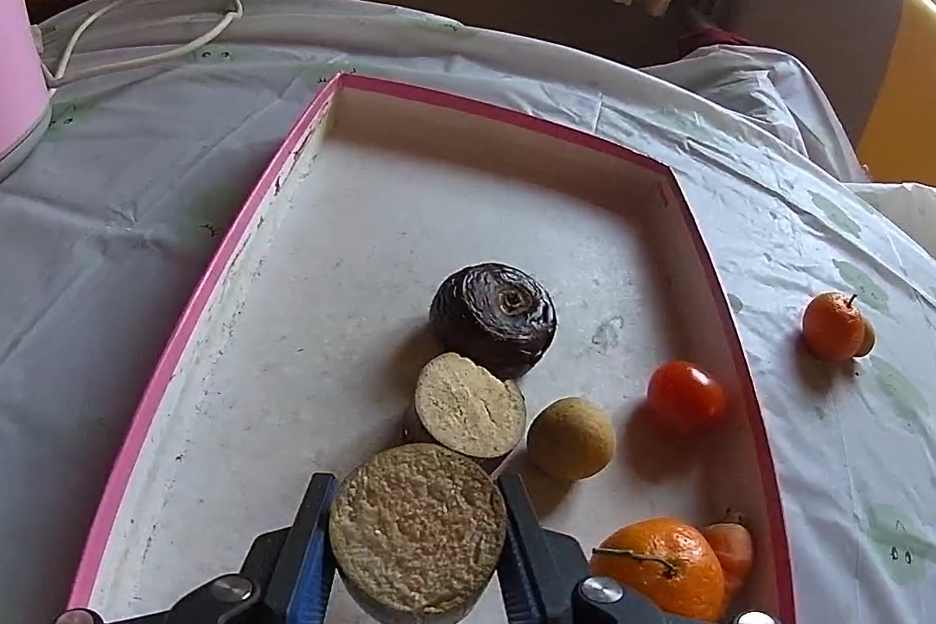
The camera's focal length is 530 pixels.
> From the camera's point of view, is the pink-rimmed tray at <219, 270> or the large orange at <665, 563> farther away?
pink-rimmed tray
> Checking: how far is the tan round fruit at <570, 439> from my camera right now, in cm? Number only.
14.7
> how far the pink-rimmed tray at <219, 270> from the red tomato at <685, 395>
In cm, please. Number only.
15.8
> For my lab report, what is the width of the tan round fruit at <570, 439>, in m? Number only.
0.026
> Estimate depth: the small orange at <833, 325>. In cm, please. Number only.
21.4
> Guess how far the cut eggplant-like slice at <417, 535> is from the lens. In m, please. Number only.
0.098
